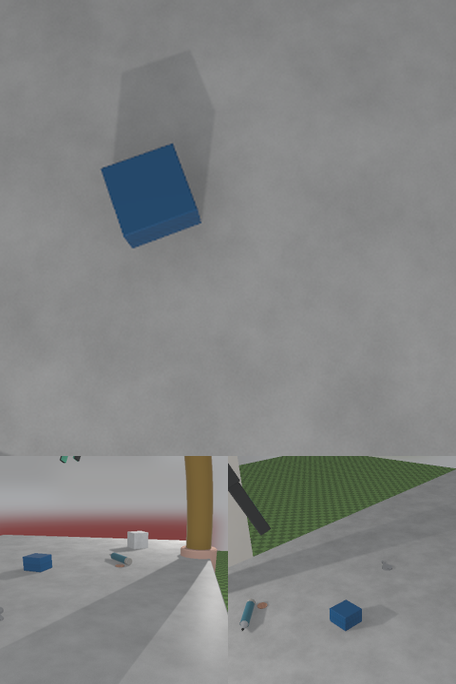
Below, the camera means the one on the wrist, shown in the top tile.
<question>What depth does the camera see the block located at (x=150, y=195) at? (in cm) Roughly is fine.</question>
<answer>37 cm</answer>
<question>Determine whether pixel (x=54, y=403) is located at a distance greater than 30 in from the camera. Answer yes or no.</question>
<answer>no</answer>
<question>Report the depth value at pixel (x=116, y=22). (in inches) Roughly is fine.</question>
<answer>17 in</answer>
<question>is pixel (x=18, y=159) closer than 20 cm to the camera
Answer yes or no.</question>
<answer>no</answer>
